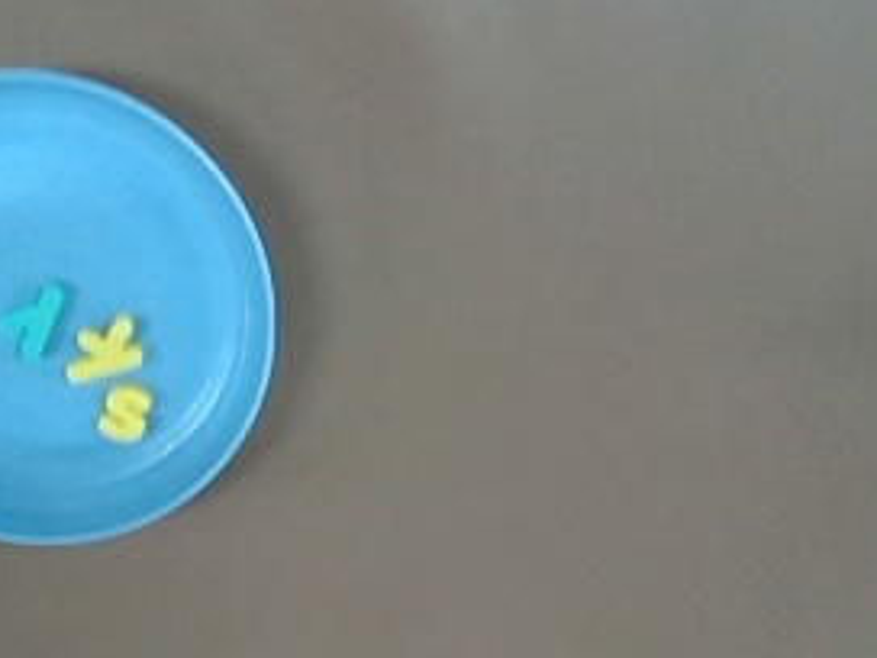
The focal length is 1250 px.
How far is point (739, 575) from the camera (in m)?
0.578
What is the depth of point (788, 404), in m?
0.553
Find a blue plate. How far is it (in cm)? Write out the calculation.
Location: (30, 272)
Endpoints: (30, 72), (30, 540)
Apparent size = 540 - 72 = 468 px
True size ~ 19.7 cm
Depth = focal length * true size / apparent size = 1250 * 19.7 / 468 = 52.6 cm
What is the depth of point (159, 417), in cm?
54.0
